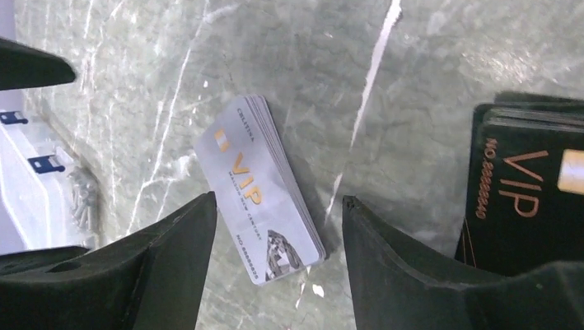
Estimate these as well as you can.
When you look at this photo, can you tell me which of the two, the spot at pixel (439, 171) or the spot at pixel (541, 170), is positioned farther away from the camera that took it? The spot at pixel (439, 171)
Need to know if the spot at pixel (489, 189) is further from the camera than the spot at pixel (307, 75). No
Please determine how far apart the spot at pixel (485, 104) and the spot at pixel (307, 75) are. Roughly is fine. 7 cm
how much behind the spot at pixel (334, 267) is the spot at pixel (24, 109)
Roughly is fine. 32 cm
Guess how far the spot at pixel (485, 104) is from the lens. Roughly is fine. 11 cm
